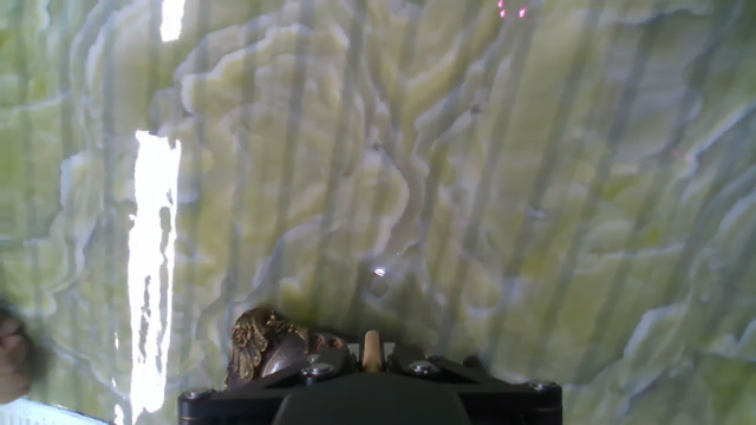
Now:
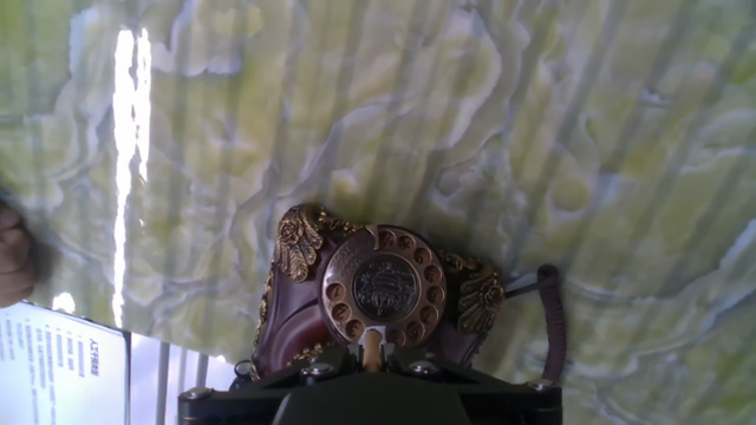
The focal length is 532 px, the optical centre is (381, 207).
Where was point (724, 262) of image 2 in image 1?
[627, 351]
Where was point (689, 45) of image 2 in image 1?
[560, 170]
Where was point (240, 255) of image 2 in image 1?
[205, 353]
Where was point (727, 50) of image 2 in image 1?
[592, 173]
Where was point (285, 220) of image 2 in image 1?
[237, 324]
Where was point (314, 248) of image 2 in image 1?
[260, 350]
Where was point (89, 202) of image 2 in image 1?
[77, 310]
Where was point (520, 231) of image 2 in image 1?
[445, 327]
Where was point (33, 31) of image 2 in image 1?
[31, 173]
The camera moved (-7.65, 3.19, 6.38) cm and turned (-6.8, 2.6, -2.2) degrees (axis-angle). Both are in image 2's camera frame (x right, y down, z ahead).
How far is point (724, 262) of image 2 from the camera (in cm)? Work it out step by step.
Same point in image 1: (627, 351)
Lens distortion: small
Without the rotation = (627, 351) rotated by (6.8, -2.6, 2.2) degrees = (588, 291)
Disparity in x = 588 - 724 = -136 px
Pixels from centre = 588 - 381 = 207 px
Depth = (focal length * move right - pixels from centre * move ahead) / disparity = (532 * (-7.65) - 207 * 6.38) / (-136) = (-4069.8 - 1320.66) / (-136) = -5390.46 / (-136) = 39.6 cm
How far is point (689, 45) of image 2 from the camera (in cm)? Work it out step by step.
Same point in image 1: (560, 170)
Lens distortion: small
Without the rotation = (560, 170) rotated by (6.8, -2.6, 2.2) degrees = (538, 113)
Disparity in x = 538 - 689 = -151 px
Pixels from centre = 538 - 381 = 157 px
Depth = (focal length * move right - pixels from centre * move ahead) / disparity = (532 * (-7.65) - 157 * 6.38) / (-151) = (-4069.8 - 1001.66) / (-151) = -5071.46 / (-151) = 33.6 cm
